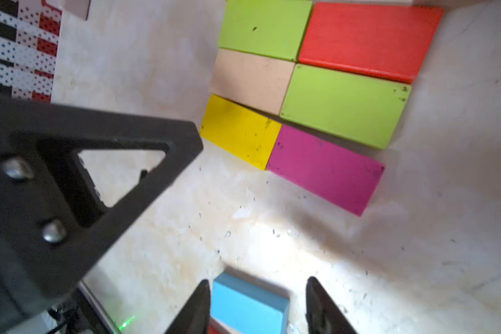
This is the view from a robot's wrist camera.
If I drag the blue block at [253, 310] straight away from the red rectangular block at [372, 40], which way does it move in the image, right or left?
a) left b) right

a) left

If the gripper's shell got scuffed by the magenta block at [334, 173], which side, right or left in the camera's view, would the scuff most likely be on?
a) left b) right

b) right

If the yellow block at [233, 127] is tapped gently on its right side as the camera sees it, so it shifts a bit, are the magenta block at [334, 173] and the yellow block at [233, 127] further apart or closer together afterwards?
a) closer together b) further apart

b) further apart

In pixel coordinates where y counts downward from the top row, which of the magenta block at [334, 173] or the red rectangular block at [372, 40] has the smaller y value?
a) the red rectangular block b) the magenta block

a) the red rectangular block

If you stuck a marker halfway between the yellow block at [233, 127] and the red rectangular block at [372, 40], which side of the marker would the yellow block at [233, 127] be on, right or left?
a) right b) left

b) left

